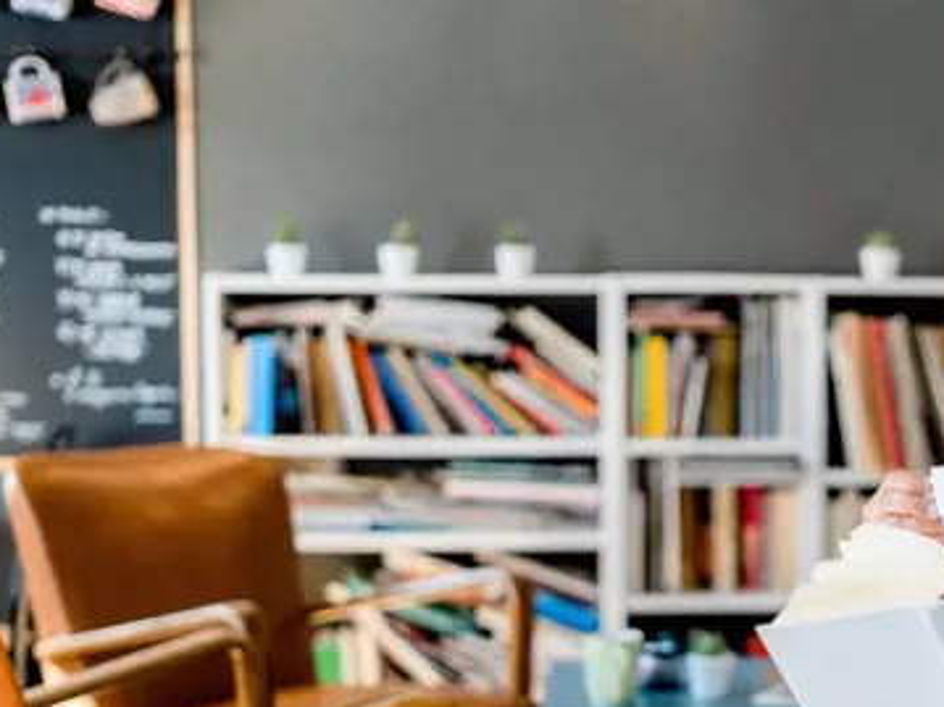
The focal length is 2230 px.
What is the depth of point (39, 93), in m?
4.87
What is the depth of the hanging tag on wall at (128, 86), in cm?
490.2
